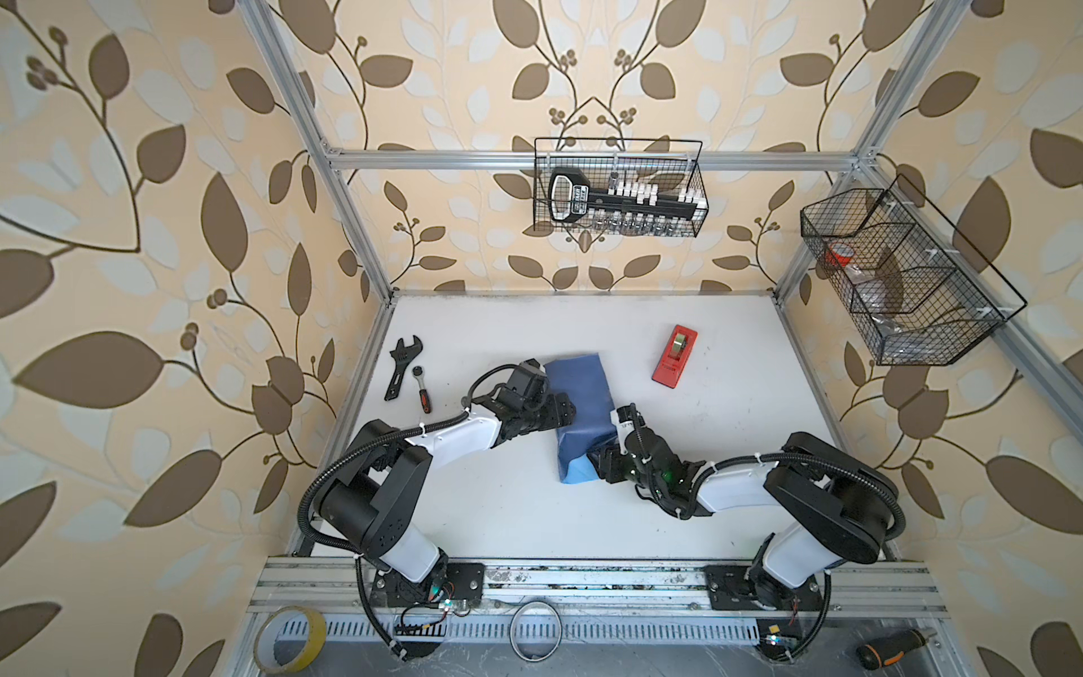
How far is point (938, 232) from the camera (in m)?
0.750
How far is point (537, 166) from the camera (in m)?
0.921
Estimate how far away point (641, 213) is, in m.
0.870
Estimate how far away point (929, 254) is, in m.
0.729
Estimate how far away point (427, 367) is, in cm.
106.6
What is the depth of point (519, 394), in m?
0.718
